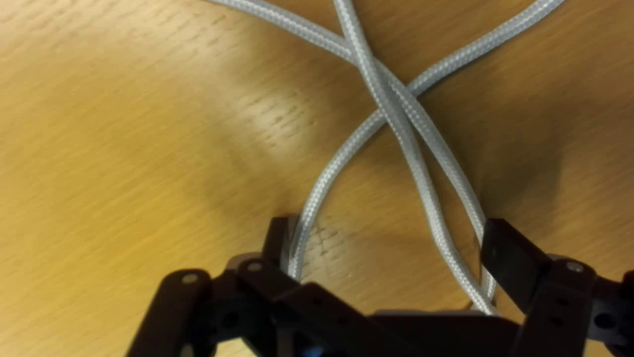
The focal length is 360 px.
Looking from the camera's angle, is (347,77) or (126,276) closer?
(347,77)

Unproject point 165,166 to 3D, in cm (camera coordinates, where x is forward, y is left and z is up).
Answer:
(15.3, 6.5, 0.6)

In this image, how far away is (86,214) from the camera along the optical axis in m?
0.159

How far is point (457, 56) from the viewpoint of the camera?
0.142m

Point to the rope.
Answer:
(420,170)

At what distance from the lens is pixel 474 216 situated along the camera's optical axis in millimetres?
161

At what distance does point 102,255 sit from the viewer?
165mm

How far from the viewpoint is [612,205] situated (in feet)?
0.538

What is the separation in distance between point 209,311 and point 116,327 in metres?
0.100

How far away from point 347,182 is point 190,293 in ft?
0.262

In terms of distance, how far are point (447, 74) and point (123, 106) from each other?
5.10 inches

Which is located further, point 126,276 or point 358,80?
point 126,276

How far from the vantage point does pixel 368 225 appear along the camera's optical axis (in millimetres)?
163

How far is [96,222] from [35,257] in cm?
3.4

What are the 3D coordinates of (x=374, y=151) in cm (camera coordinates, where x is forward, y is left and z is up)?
(15.4, -2.4, 1.2)

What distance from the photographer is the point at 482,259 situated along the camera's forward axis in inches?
6.33

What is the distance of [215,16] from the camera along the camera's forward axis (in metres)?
0.137
